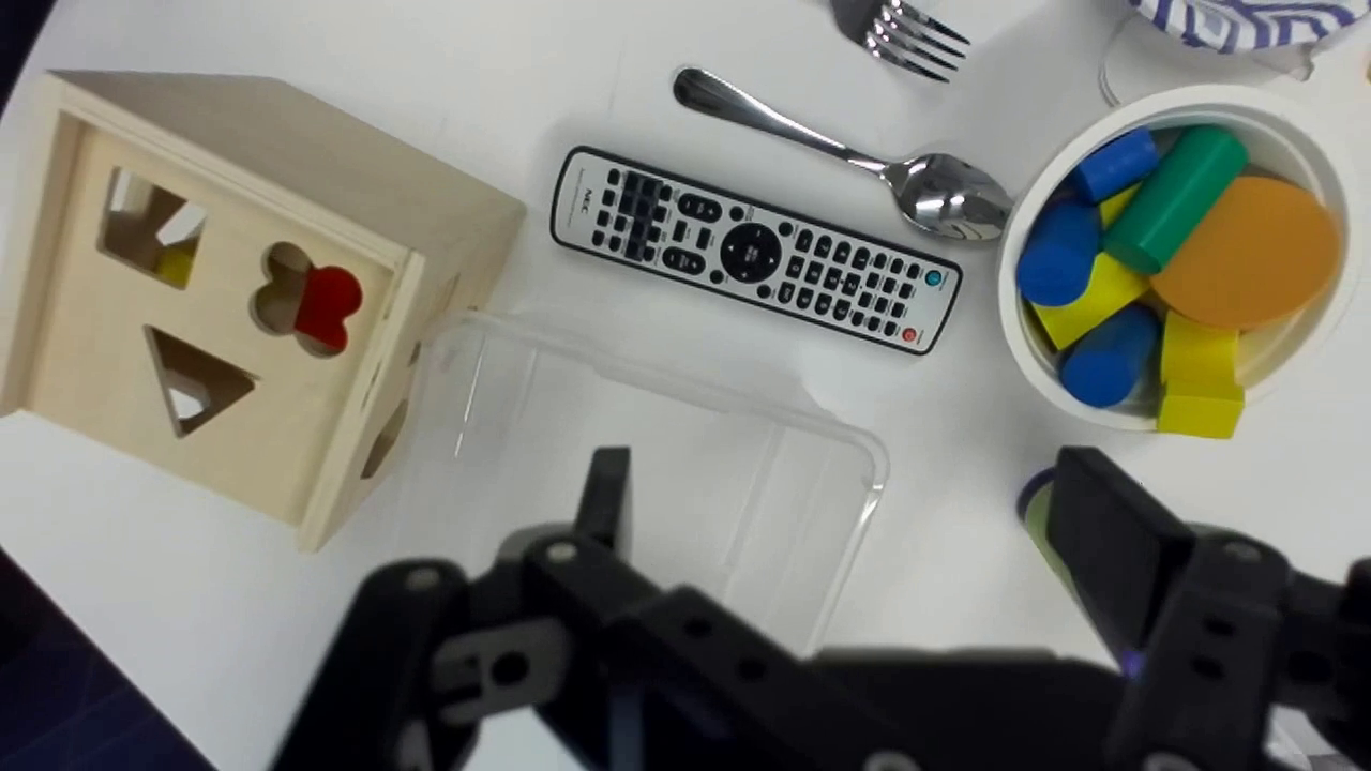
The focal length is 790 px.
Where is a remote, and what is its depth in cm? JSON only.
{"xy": [756, 251], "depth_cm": 37.9}
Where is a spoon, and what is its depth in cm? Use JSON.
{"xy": [793, 127], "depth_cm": 37.7}
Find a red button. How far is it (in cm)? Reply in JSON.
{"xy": [909, 334], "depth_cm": 39.9}
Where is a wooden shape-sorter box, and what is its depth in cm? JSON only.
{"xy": [214, 301], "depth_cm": 29.1}
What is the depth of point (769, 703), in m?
0.079
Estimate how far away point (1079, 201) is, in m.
0.357
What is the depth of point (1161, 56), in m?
0.358
